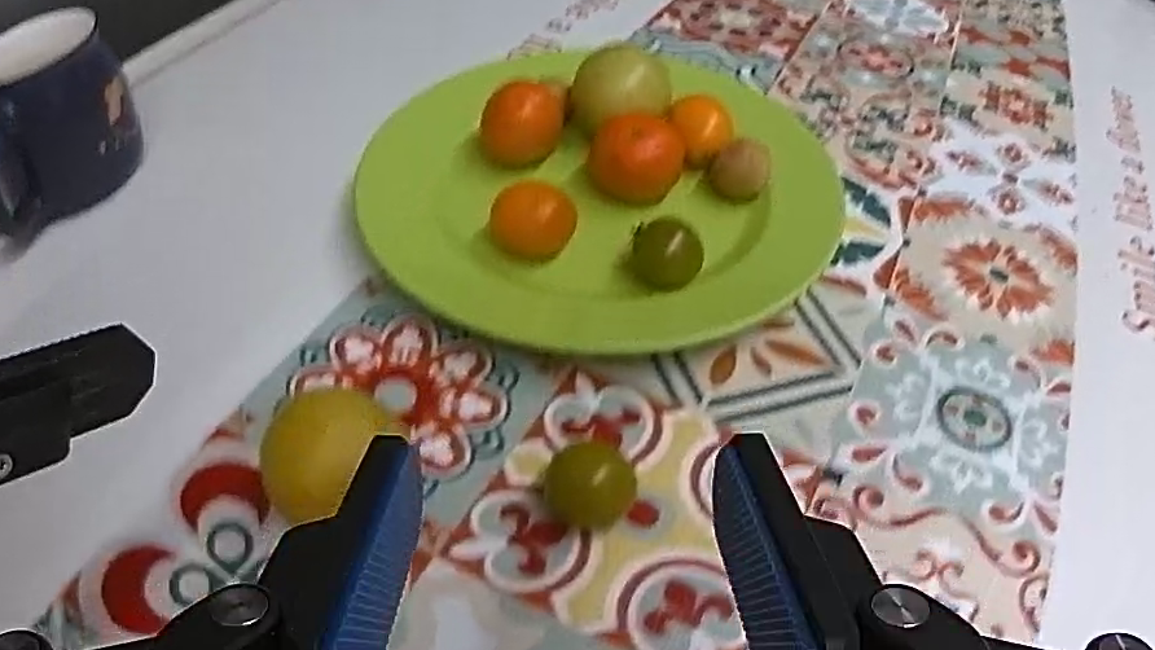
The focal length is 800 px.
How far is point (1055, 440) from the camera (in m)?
0.266
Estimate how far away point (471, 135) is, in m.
0.400
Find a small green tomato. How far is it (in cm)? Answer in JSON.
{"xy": [589, 483], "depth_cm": 23.7}
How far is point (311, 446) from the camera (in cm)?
21.9
